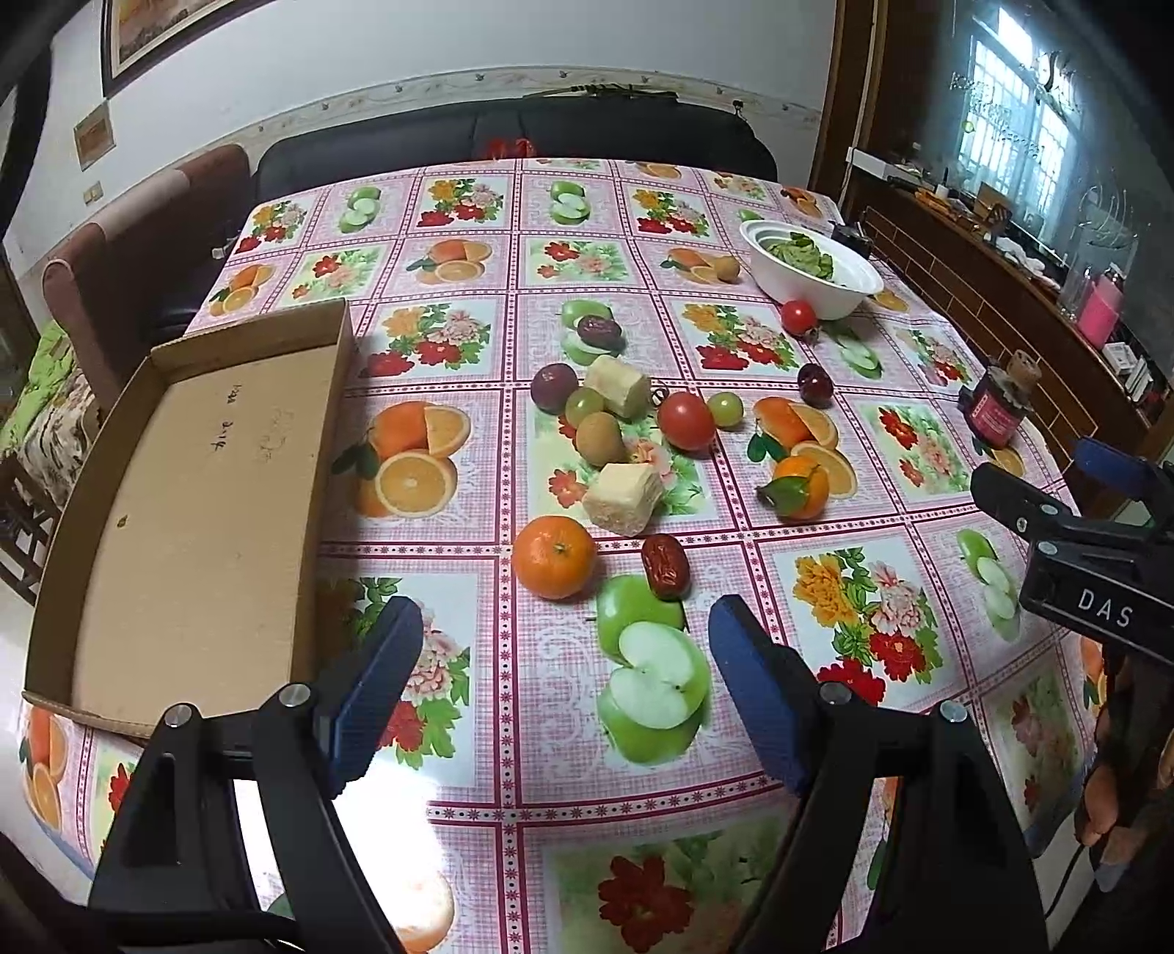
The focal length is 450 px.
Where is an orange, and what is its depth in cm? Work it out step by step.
Location: (552, 558)
Edges: (546, 598), (560, 515)
Apparent span = sqrt((560 - 546)^2 + (598 - 515)^2) = 84 px
Real span ≈ 3.5 cm
Distance from the camera = focal length * real span / apparent span = 450 * 3.5 / 84 = 18.8 cm
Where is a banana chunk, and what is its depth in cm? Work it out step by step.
Location: (621, 498)
Edges: (605, 529), (639, 463)
Apparent span = sqrt((639 - 605)^2 + (529 - 463)^2) = 74 px
Real span ≈ 3.6 cm
Distance from the camera = focal length * real span / apparent span = 450 * 3.6 / 74 = 21.9 cm
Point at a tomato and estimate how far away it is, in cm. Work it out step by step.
Location: (687, 425)
Edges: (669, 395), (702, 447)
Apparent span = sqrt((702 - 669)^2 + (447 - 395)^2) = 62 px
Real span ≈ 3.5 cm
Distance from the camera = focal length * real span / apparent span = 450 * 3.5 / 62 = 25.4 cm
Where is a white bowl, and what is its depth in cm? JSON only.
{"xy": [853, 279], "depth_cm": 35.4}
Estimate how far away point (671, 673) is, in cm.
17.7
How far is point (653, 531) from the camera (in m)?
0.223
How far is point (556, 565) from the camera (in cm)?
18.2
